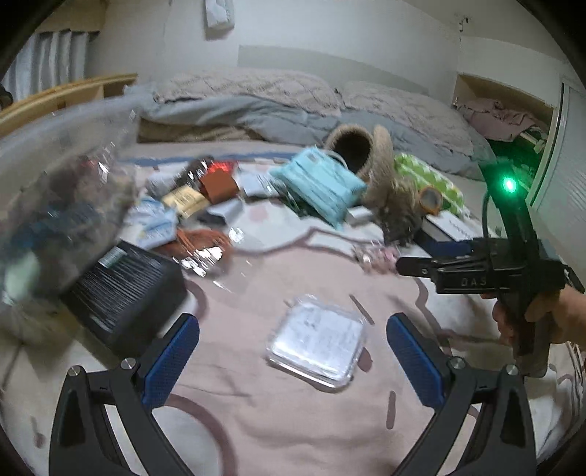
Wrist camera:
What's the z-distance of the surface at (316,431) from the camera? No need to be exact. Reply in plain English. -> Judging by eye, the surface at (316,431) is 12 cm from the camera.
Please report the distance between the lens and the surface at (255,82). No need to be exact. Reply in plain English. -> The z-distance from the camera to the surface at (255,82) is 63 cm.
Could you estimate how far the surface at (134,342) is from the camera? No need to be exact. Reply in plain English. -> The depth of the surface at (134,342) is 14 cm.
